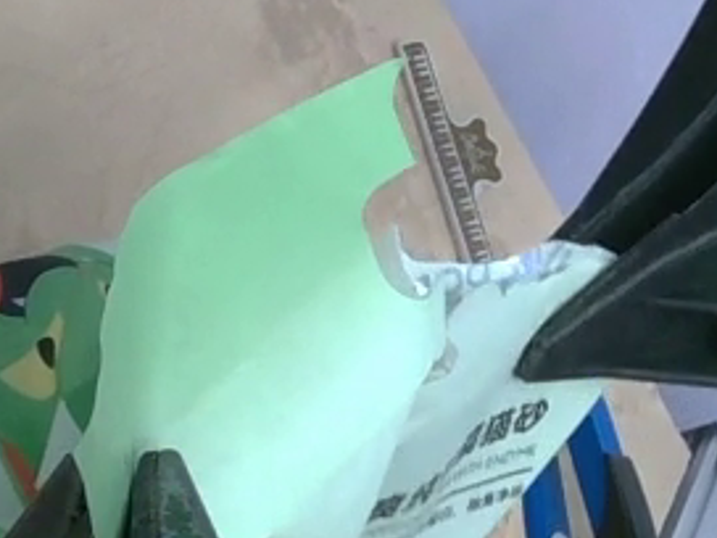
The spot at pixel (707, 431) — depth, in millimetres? 860
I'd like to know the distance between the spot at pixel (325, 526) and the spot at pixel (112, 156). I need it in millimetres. 339
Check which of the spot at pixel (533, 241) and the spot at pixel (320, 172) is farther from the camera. spot at pixel (533, 241)
